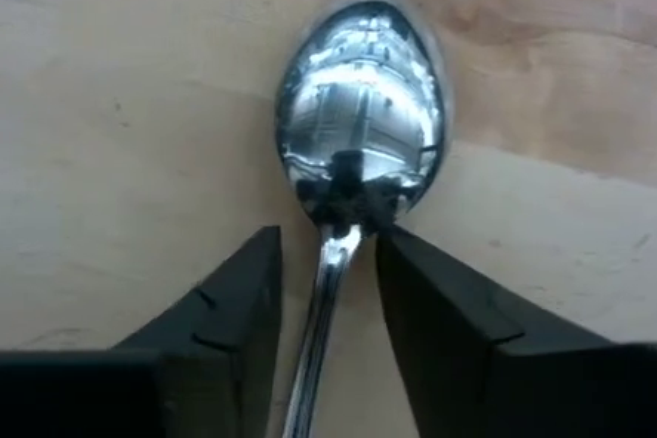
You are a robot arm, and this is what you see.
left/right distance from the fingertips to the silver spoon
Answer:
0.5cm to the right.
What's the remaining forward stroke to the silver spoon?
Answer:
0.6cm.
What's the vertical misalignment between the gripper heading and the silver spoon, seen in the wrist cam?
a. 3.5cm up
b. 3.5cm down
Answer:
a.
